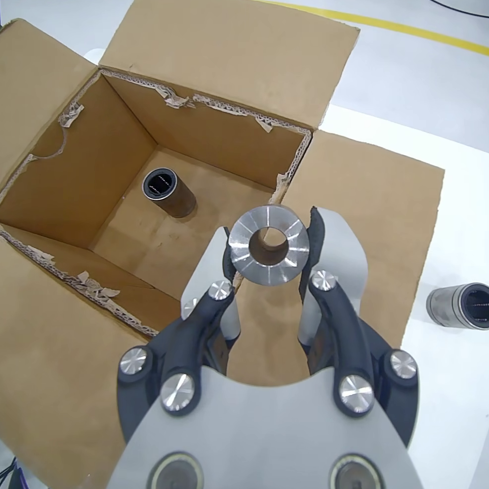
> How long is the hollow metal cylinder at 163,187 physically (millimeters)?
79
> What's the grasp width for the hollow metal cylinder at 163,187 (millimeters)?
47
